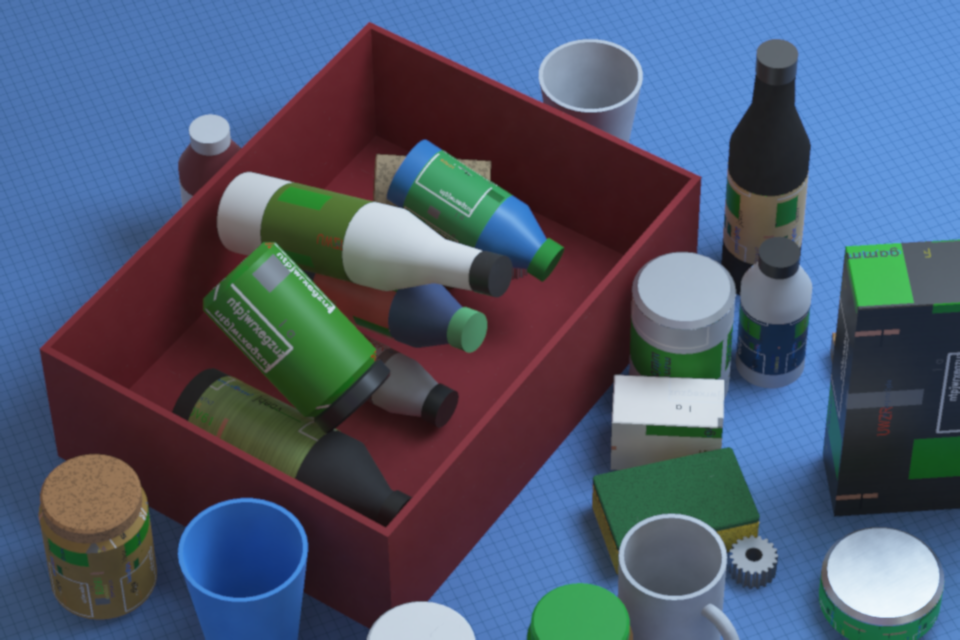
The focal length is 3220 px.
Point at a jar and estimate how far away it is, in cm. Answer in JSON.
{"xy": [296, 337], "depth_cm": 222.0}
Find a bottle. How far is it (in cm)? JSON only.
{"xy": [774, 316], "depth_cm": 232.8}
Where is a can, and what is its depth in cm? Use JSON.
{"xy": [682, 319], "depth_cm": 228.8}
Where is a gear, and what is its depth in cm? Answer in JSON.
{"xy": [753, 562], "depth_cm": 225.9}
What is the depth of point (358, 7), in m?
2.666
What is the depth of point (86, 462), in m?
2.218
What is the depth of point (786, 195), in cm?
236.3
